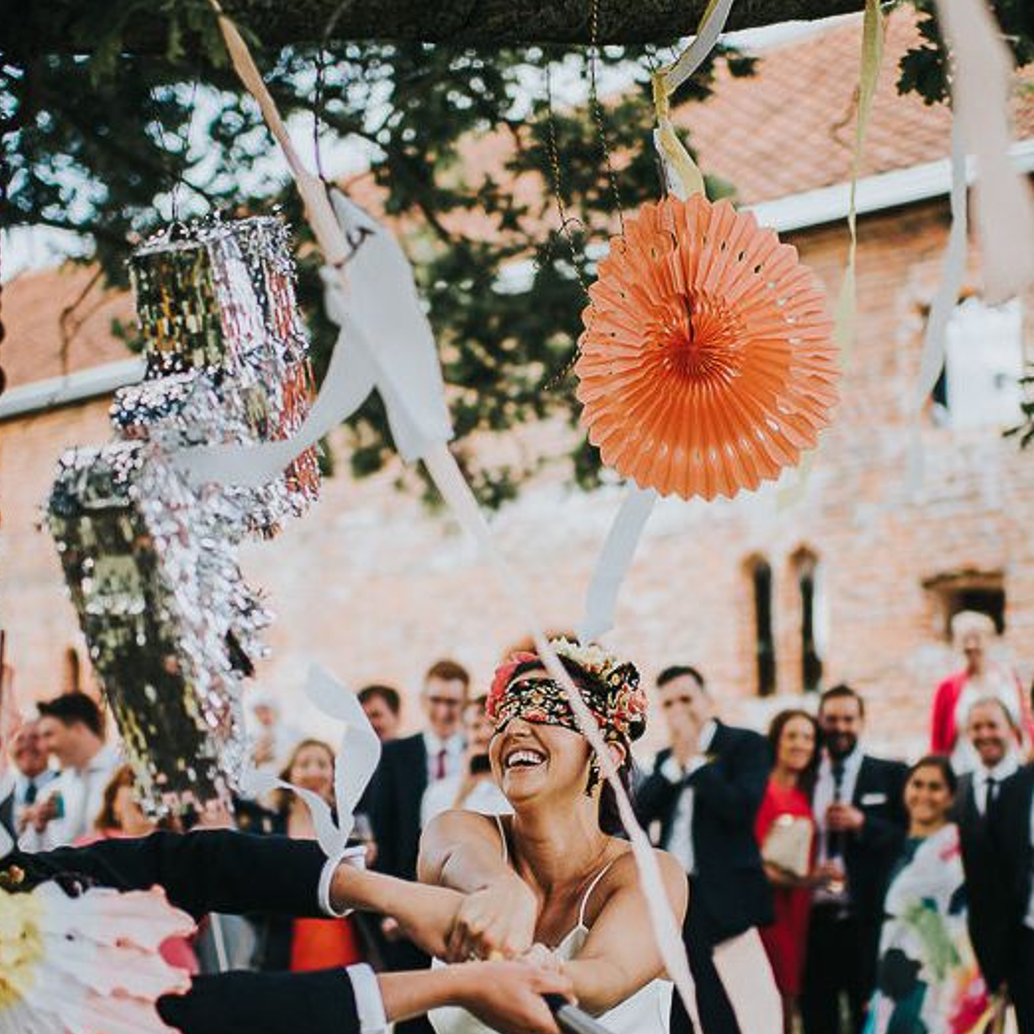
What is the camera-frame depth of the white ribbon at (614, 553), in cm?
262.9
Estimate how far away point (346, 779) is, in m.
2.311
